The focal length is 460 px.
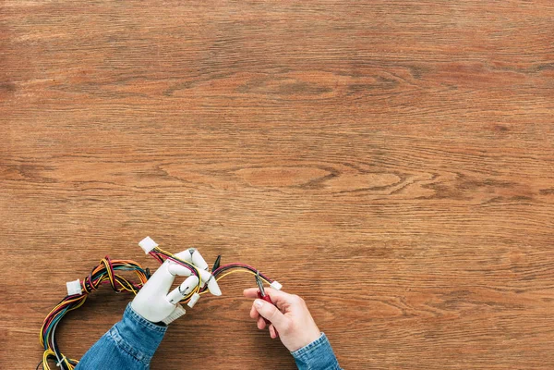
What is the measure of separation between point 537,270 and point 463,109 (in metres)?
0.38

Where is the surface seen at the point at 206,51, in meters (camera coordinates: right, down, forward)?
(-0.15, -0.29, 0.99)

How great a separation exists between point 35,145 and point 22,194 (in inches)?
4.2

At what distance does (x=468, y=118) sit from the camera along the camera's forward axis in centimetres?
100

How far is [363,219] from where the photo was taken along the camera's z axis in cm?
99

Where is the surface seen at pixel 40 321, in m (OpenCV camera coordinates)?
(-0.50, 0.29, 0.97)

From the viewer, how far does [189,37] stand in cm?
99

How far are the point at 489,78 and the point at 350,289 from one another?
1.81ft

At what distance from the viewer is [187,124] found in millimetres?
986

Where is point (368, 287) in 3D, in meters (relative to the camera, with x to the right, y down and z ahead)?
(0.20, 0.22, 0.98)

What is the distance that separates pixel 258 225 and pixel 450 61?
0.55 metres

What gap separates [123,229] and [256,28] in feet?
1.70

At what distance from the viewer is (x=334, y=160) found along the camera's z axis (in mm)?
989

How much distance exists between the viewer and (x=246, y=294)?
0.93 meters

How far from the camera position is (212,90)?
99cm

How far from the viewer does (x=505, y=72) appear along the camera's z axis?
1.00 metres

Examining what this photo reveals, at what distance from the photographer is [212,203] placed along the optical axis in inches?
38.6

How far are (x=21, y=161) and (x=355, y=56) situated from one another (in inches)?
29.5
